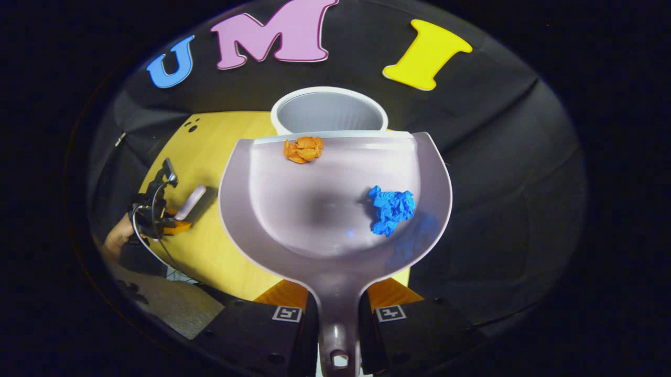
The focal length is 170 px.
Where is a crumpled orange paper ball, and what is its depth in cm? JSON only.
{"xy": [303, 149], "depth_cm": 16.3}
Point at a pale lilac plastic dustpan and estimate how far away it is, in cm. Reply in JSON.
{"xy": [314, 220], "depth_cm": 16.0}
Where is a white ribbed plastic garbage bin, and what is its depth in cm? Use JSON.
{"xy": [327, 108], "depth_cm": 38.0}
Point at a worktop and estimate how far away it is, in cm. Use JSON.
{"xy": [210, 157], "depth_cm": 48.7}
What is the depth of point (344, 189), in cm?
16.7
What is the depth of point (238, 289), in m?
0.319
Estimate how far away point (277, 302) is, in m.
0.077
